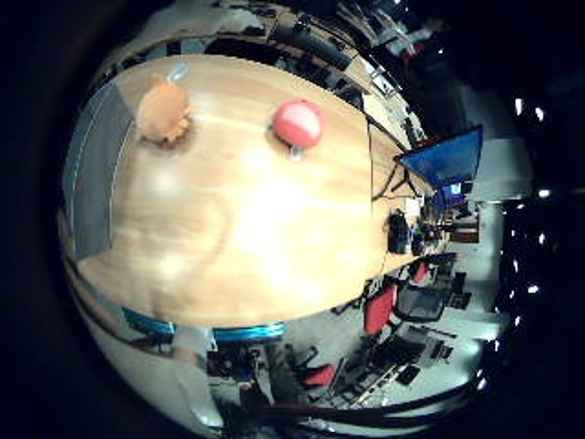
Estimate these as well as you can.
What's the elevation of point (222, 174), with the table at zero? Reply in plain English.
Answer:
Its height is 0.000 m.
